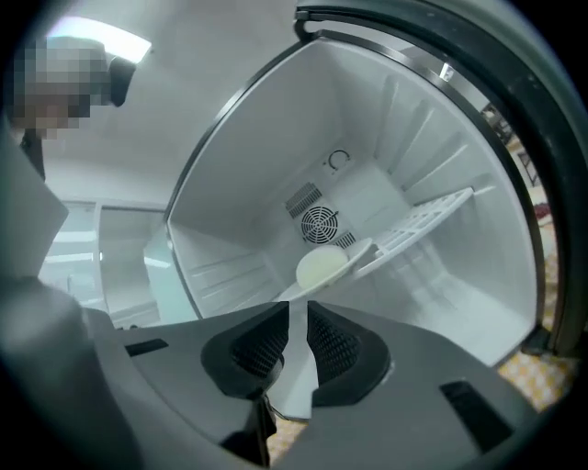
Compute the depth difference, the spot at (288, 255) minus the spot at (373, 219). Use mm. No need to be exact. Digits only.
83
Compute the depth difference, the spot at (301, 112) minus the spot at (356, 318). Use mm. No need to be exact. Digits only.
100
Compute the depth difference, the spot at (305, 227) minus the spot at (243, 171). Use mm. No need to be exact. Digits only.
87
Q: distance between the spot at (373, 219) and the spot at (356, 318), in mm? No need to be exact. Digits only.
232
camera to the spot at (298, 240) distance pls
Use mm. No need to be exact. Digits only.
327
